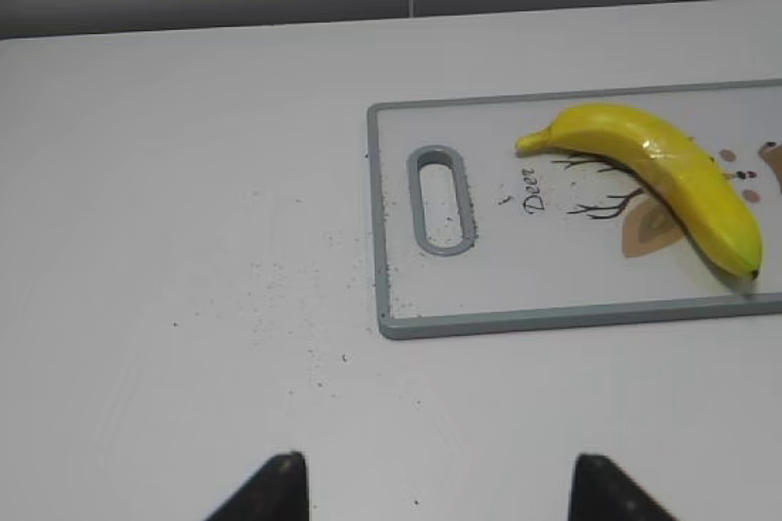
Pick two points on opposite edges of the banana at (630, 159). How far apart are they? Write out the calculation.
True size ~ 15.8 cm
Endpoints: (557, 117), (759, 232)
Size in the image = sqrt((759 - 557)**2 + (232 - 117)**2) = 232 px
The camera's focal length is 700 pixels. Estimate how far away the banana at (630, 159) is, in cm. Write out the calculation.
Depth = focal length * true size / size in the image = 700 * 15.8 / 232 = 47.7 cm
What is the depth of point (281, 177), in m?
0.51
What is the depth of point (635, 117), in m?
0.47
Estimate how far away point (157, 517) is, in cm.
35.0
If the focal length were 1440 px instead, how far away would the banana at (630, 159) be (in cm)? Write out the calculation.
Depth = focal length * true size / size in the image = 1440 * 15.8 / 232 = 98.1 cm
